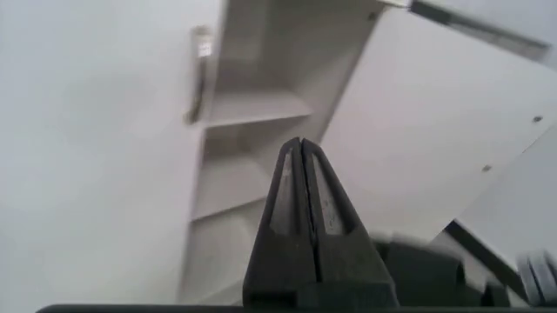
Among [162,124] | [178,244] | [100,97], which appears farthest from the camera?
[178,244]

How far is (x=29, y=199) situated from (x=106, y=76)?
0.360ft

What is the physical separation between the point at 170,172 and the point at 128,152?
5.1 cm

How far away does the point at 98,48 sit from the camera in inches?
7.90

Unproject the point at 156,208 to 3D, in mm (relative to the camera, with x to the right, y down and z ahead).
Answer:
(-127, 50, 297)

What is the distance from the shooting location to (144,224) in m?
0.29

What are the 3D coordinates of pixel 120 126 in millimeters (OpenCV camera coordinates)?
(-130, -29, 234)

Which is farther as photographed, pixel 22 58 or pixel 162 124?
pixel 162 124

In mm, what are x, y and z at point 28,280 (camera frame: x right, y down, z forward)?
(-211, 102, 238)

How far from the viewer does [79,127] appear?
0.21 metres

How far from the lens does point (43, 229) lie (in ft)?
0.75

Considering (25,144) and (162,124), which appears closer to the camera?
(25,144)

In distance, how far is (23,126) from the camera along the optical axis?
0.19 m

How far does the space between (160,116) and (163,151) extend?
36mm

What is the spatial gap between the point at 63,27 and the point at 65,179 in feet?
0.37

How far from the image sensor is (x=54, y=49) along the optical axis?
18.4 centimetres

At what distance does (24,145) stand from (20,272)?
0.379 feet

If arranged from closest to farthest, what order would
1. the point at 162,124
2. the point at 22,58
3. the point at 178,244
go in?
the point at 22,58, the point at 162,124, the point at 178,244

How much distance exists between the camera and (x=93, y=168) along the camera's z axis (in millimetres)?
233

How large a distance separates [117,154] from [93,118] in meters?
0.04

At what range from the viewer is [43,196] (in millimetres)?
217

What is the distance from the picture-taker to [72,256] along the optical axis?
255mm
